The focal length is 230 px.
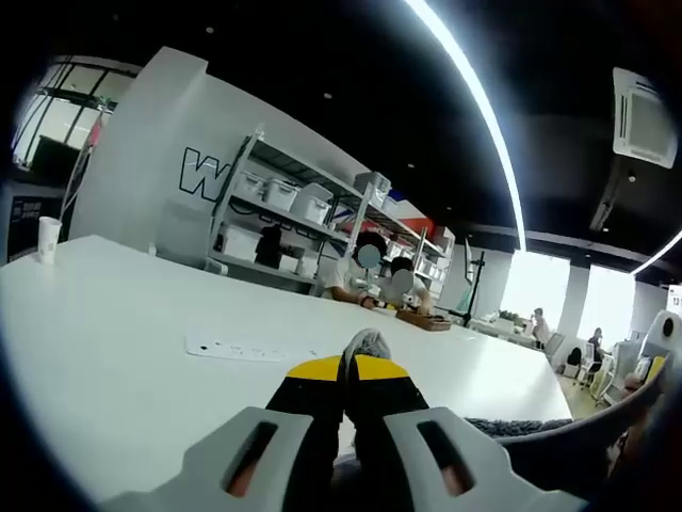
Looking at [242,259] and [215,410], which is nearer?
[215,410]

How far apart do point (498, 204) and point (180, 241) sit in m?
4.599

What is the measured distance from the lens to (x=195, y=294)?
1.614ft

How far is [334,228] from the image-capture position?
281.3cm

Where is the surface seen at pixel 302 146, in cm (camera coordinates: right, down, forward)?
(-56.5, -142.7, 268.5)

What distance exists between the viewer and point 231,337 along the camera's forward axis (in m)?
0.367

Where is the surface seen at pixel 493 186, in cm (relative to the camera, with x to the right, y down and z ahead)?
(238.0, -110.5, 290.9)

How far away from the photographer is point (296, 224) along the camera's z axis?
102.55 inches

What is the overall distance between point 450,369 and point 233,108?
2.985 m

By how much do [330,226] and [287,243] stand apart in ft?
1.945

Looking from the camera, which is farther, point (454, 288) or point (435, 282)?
point (454, 288)

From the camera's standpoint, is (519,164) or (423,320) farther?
(519,164)

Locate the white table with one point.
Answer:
[117, 352]

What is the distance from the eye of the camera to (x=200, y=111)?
172.5 centimetres

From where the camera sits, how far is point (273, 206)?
1928 millimetres

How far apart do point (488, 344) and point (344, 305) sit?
3.033 ft

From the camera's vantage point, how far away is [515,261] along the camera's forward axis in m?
4.524

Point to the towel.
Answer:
(368, 341)

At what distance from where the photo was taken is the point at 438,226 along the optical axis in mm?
4900
